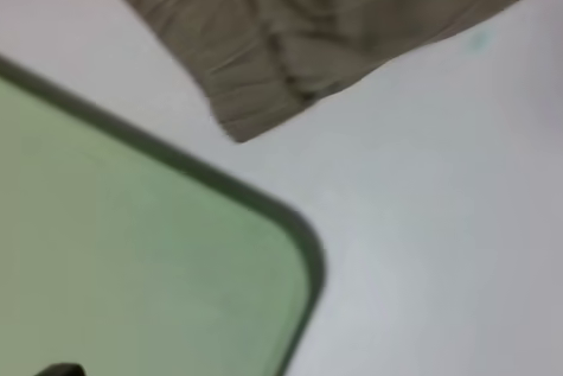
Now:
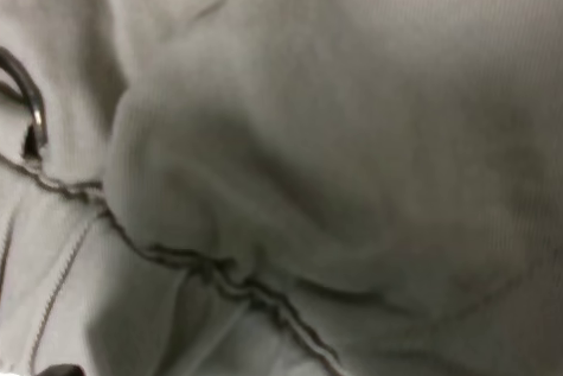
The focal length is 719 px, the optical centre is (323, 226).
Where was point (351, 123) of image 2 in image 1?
out of view
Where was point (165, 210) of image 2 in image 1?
out of view
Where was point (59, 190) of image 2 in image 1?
out of view
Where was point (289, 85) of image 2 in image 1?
out of view
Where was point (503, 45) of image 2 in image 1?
out of view
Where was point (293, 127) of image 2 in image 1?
out of view
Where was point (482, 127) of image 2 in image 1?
out of view
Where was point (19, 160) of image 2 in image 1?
out of view
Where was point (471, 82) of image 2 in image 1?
out of view
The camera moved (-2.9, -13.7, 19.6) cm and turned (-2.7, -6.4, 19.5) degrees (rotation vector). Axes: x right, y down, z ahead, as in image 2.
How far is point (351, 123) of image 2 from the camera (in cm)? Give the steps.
Same point in image 1: out of view, so can't triangulate
Depth ≈ 11.9 cm
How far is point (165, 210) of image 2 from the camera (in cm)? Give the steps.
Same point in image 1: out of view, so can't triangulate
Depth ≈ 12.9 cm
